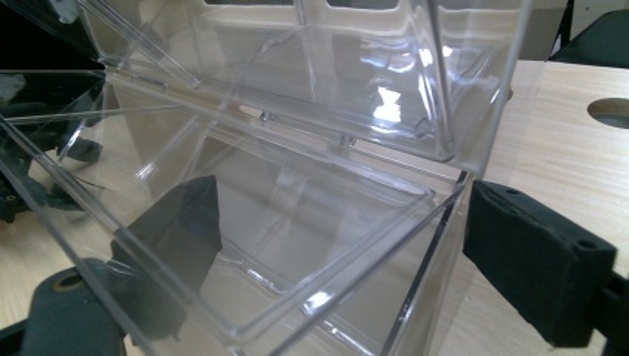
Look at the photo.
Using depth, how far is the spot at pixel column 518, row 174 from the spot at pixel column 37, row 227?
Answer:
44.4 centimeters
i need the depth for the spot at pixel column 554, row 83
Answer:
33.5 centimeters
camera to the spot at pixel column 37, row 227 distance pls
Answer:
31.8 centimeters
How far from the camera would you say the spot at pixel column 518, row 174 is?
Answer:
25.5 centimeters
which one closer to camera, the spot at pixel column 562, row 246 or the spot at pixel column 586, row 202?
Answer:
the spot at pixel column 562, row 246
